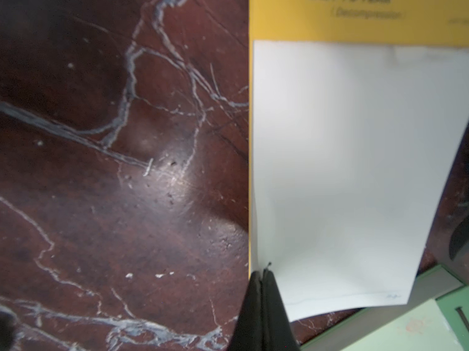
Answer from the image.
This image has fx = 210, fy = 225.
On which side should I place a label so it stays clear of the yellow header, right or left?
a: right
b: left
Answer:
b: left
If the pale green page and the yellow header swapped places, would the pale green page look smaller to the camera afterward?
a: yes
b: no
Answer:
b: no
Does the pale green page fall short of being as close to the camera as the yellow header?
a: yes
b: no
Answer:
a: yes
